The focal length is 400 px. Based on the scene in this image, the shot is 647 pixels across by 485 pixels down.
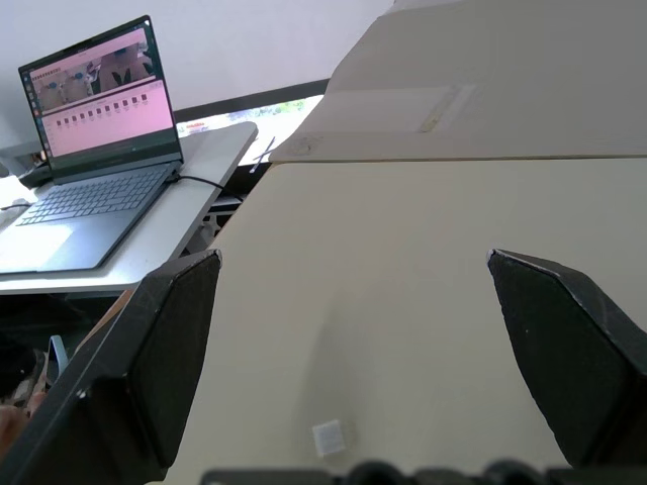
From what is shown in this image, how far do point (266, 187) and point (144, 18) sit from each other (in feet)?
1.644

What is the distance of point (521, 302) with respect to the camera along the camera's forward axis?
8.9cm

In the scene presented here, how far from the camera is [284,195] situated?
0.265 metres

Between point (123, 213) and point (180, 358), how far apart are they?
0.573 metres

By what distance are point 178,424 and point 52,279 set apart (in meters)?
0.536

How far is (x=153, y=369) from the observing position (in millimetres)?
65

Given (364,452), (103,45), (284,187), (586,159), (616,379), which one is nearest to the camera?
(616,379)

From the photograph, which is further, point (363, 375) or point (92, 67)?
point (92, 67)

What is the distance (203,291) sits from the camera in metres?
0.090

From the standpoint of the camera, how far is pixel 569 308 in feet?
0.237

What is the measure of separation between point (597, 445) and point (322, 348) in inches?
4.14

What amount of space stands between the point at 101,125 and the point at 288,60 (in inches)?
14.53

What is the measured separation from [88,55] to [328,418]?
0.748 metres

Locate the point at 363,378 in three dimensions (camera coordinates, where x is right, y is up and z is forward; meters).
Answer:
(0.014, -0.049, 0.144)

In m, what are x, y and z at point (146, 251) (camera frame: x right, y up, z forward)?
(-0.214, -0.008, 0.479)

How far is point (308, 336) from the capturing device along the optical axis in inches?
6.51

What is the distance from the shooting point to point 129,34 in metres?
0.613

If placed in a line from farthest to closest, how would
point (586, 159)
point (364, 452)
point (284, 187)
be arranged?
point (284, 187), point (586, 159), point (364, 452)

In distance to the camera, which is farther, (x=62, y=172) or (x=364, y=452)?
(x=62, y=172)

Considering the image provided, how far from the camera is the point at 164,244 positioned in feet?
1.570

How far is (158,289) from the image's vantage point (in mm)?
72

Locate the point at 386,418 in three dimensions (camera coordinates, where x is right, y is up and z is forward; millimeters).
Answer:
(21, -57, 130)
